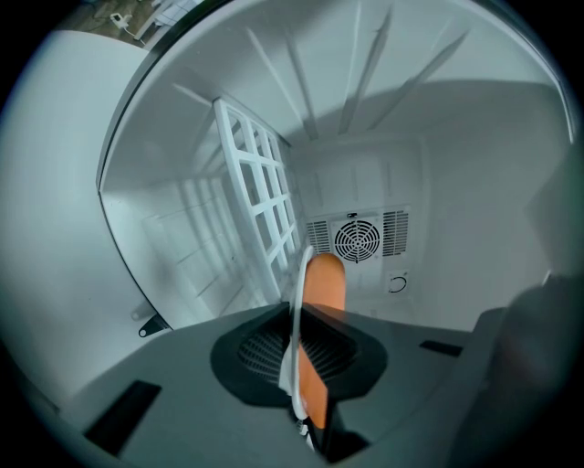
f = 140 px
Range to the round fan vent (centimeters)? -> approx. 23.0 cm
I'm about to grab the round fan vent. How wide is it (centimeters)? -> approx. 8.2 cm
